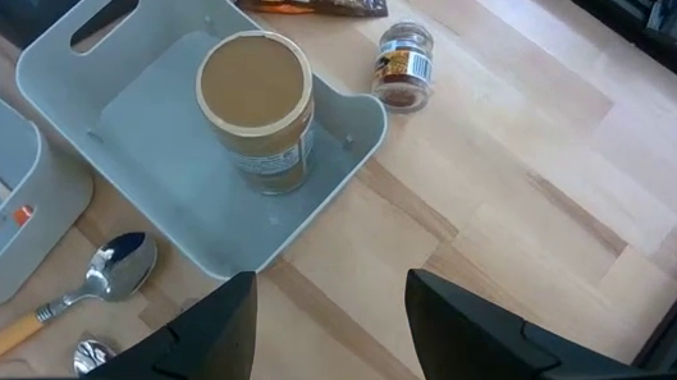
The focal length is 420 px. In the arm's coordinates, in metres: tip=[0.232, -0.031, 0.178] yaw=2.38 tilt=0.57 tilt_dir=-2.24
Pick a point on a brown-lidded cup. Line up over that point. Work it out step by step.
Brown-lidded cup: at (256, 109)
Spot straight below the gripper: (332, 305)
Error right in the image ≈ -0.037 m
Error up in the image ≈ 0.092 m
Image right, in the arm's axes = (cos(yaw), sin(yaw)) = (cos(2.38), sin(2.38)) = (-0.724, 0.690)
Image up, in the arm's axes = (-sin(yaw), cos(yaw)) = (-0.690, -0.724)
Move = error right * image right + error up * image up = -0.037 * (-0.724, 0.690) + 0.092 * (-0.690, -0.724) = (-0.037, -0.092) m
New position = tip + move = (0.232, -0.031) + (-0.037, -0.092) = (0.195, -0.123) m
Distance to move = sqrt((-0.037)^2 + (-0.092)^2) = 0.099 m
Lined up to begin with (within 0.02 m)? 0.099 >= 0.02, so no
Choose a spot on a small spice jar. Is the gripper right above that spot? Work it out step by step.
Small spice jar: at (405, 65)
Spot straight below the gripper: (332, 305)
Error right in the image ≈ 0.052 m
Error up in the image ≈ 0.161 m
Image right, in the arm's axes = (cos(yaw), sin(yaw)) = (cos(2.38), sin(2.38)) = (-0.724, 0.690)
Image up, in the arm's axes = (-sin(yaw), cos(yaw)) = (-0.690, -0.724)
Move = error right * image right + error up * image up = 0.052 * (-0.724, 0.690) + 0.161 * (-0.690, -0.724) = (-0.149, -0.081) m
New position = tip + move = (0.232, -0.031) + (-0.149, -0.081) = (0.083, -0.112) m
Distance to move = sqrt((-0.149)^2 + (-0.081)^2) = 0.170 m
Lined up (within 0.02 m)? 0.170 >= 0.02, so no
